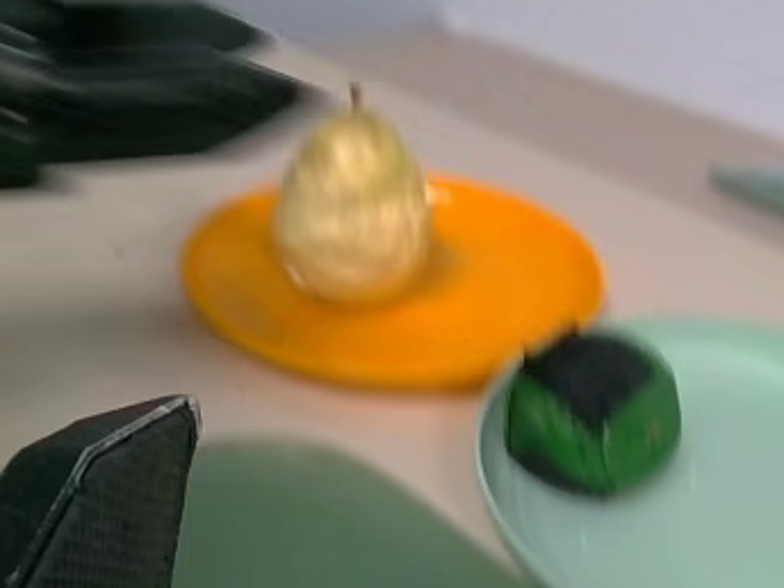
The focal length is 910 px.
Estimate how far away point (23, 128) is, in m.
0.240
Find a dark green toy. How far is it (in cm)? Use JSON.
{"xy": [593, 418], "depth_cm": 29.3}
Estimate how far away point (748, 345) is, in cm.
37.9
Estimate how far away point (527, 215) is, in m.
0.474
